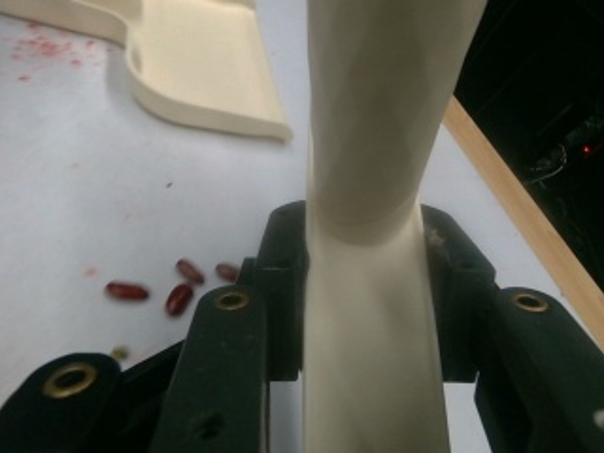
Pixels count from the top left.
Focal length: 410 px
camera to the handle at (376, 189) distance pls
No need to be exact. Approx. 3 inches.
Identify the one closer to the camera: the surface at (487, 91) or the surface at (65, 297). The surface at (65, 297).
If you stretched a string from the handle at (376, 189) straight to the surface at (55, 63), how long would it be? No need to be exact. Approx. 9 inches.
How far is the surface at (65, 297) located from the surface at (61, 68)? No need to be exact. Approx. 6 inches.
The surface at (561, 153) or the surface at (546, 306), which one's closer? The surface at (546, 306).
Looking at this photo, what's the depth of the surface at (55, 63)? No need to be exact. Approx. 10 inches.
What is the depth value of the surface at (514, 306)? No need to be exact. Approx. 3 inches.
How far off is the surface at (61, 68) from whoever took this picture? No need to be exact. Approx. 10 inches.
